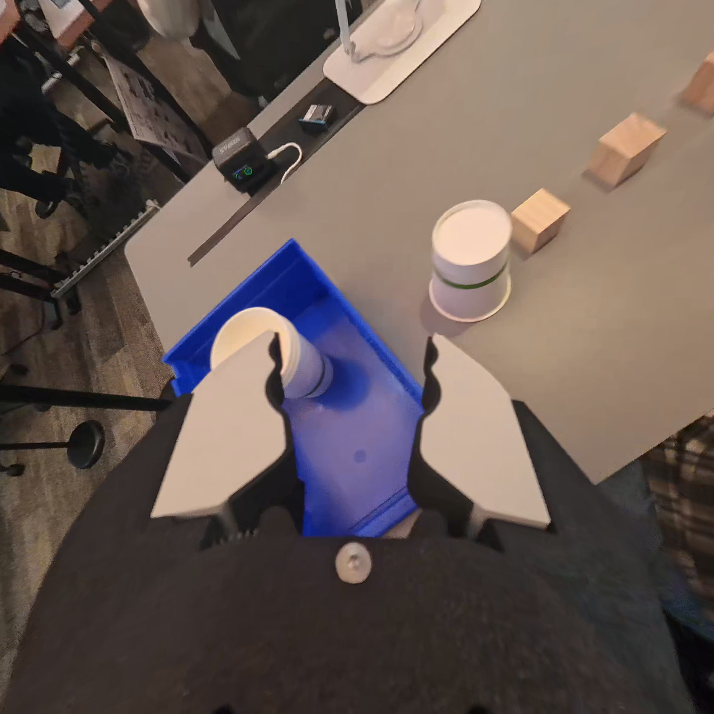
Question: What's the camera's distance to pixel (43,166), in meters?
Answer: Estimated at 2.41 m.

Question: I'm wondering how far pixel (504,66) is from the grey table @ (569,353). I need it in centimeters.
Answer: Looks like 41 cm.

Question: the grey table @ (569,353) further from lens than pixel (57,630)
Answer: Yes

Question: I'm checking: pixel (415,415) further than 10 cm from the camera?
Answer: Yes

